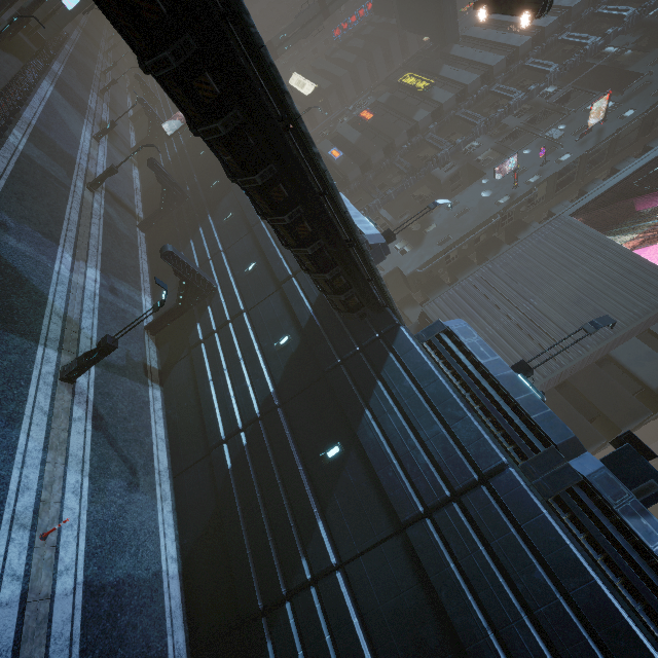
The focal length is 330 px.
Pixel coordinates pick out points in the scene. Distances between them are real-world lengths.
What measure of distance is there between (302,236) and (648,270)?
2291cm

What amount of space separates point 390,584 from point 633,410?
19.7 metres

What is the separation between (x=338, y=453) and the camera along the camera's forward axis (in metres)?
11.8

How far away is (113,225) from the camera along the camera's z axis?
23.5m

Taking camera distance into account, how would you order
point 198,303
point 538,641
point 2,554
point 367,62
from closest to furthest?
1. point 538,641
2. point 2,554
3. point 198,303
4. point 367,62

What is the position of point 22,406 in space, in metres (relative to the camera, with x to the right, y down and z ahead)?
(-10.14, 2.56, 10.87)

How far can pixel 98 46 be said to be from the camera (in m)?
56.2

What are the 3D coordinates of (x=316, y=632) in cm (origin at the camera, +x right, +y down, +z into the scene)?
(-37, 871, 944)

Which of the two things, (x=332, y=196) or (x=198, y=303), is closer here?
(x=332, y=196)

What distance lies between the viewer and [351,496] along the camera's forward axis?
36.0ft

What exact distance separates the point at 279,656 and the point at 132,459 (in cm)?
864

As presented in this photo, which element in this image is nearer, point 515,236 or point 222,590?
point 222,590

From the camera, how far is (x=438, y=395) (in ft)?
36.4

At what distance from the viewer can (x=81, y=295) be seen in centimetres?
1641

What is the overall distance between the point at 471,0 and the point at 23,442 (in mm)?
76000

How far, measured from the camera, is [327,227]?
9.64m

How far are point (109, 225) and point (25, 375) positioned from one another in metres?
15.2

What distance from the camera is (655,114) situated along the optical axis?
28.1 meters

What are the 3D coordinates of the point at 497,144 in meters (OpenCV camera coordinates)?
(16.53, -18.14, 32.34)

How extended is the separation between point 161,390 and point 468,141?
34.2 meters

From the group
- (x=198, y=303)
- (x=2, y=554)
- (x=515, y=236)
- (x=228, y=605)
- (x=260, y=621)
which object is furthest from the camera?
(x=515, y=236)

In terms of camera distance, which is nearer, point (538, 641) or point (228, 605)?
point (538, 641)

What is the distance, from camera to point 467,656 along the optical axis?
7980 millimetres
